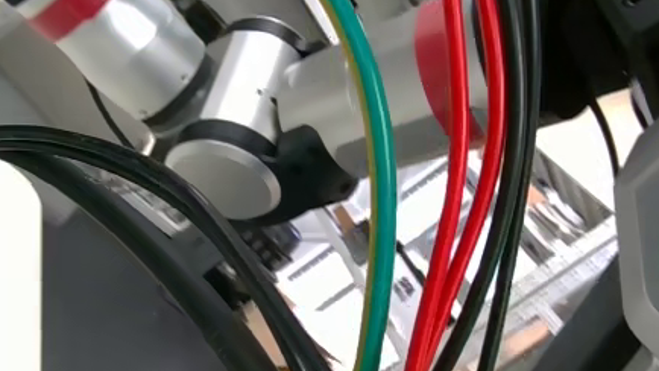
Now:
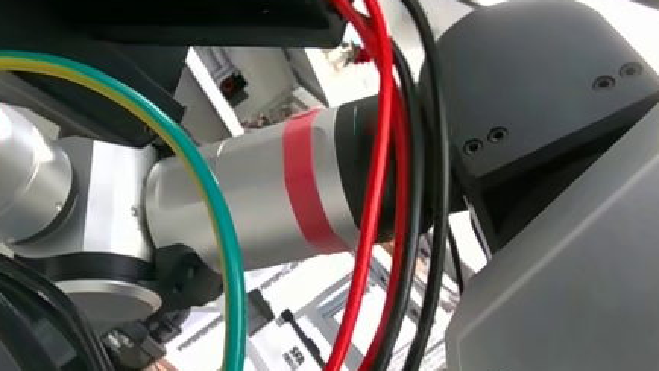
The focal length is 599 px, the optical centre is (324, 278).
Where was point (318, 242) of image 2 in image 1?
[448, 124]
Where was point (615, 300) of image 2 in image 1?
out of view
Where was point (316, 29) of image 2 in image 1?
moved
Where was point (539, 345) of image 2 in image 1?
out of view
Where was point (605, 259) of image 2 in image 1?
out of view
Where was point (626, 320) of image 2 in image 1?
out of view
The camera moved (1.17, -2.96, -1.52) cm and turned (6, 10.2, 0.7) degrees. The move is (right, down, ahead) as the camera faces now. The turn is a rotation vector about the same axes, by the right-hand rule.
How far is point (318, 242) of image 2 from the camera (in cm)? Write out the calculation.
Match in image 1: (448, 124)
Lens distortion: small
Corrected for the turn = (448, 124) rotated by (-6, -10.2, -0.7) degrees = (337, 191)
Disparity in y = 191 - 242 = -51 px
Pixels from centre = 191 - 278 = -87 px
Depth = (focal length * move down - pixels from centre * move ahead) / disparity = (599 * (-2.96) - (-87) * (-1.52)) / (-51) = (-1773.04 - 132.24) / (-51) = -1905.28 / (-51) = 37.4 cm
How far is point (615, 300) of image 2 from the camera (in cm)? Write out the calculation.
Match in image 1: out of view, so can't triangulate
Estimated depth: about 17.5 cm
